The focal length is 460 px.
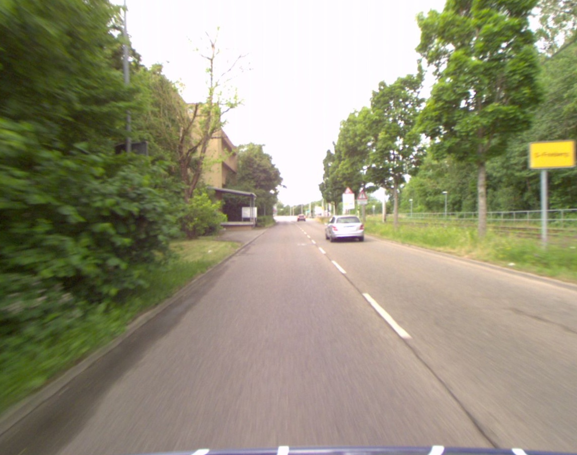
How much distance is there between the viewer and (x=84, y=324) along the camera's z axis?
20.4 feet

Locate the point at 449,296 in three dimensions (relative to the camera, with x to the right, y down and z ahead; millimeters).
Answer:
(2983, 1283, 8569)

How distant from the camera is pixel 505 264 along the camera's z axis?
38.4 ft

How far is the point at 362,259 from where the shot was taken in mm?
15463

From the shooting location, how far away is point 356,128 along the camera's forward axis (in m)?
28.8

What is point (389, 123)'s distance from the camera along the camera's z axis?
27.6 m

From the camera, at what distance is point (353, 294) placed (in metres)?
9.18

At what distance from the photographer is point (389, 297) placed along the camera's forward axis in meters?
8.70

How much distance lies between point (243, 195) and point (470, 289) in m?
48.2

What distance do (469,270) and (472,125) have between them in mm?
4956

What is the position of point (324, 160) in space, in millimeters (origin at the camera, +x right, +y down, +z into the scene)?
(5249, -9860, 67197)

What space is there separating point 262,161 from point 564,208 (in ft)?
136

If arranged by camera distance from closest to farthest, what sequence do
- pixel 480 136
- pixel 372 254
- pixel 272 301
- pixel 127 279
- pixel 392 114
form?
1. pixel 127 279
2. pixel 272 301
3. pixel 480 136
4. pixel 372 254
5. pixel 392 114

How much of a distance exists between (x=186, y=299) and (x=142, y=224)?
2.95 meters

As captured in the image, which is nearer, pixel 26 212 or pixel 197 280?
pixel 26 212

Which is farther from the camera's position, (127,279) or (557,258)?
(557,258)

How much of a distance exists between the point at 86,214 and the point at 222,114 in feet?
59.3

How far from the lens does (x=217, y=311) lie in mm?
8089

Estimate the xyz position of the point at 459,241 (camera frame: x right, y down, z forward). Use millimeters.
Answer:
(5775, 470, 15564)

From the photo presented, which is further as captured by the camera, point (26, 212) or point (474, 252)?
point (474, 252)

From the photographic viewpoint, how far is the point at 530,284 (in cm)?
976

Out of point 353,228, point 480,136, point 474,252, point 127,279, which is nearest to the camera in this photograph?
point 127,279

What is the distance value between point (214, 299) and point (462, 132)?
971 cm
